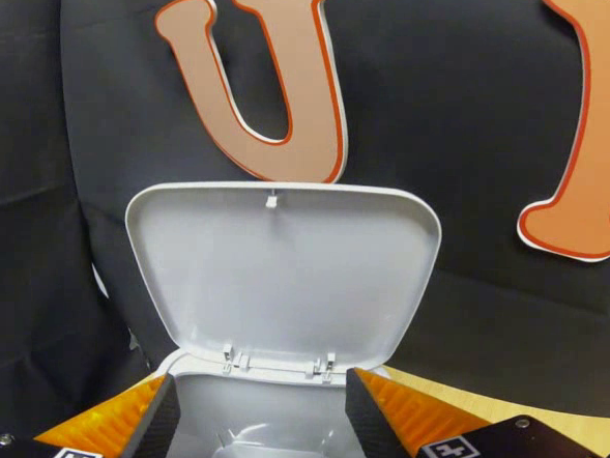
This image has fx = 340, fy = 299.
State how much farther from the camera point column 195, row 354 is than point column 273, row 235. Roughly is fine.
3 inches.
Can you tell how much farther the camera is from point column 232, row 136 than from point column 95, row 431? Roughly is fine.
14 inches.
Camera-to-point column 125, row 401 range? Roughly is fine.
4 inches.
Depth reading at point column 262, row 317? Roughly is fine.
10 inches.
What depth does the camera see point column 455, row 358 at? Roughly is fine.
17 inches.
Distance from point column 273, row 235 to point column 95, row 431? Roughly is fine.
6 inches.
